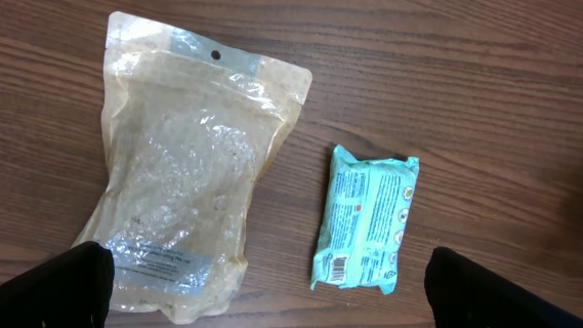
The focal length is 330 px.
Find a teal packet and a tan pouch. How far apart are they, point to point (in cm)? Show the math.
Teal packet: at (372, 183), depth ≈ 27.6 cm
Tan pouch: at (204, 98), depth ≈ 25.0 cm
Difference across the image ≈ 15.0 cm
Depth difference = 27.6 − 25.0 = 2.6 cm
Total distance = √(difference across the image² + depth difference²) = √(15.0² + 2.6²) = 15.2 cm
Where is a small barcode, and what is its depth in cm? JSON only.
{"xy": [338, 273], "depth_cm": 28.8}
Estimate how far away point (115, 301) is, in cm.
25.3
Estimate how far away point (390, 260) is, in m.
0.288
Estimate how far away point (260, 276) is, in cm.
29.7
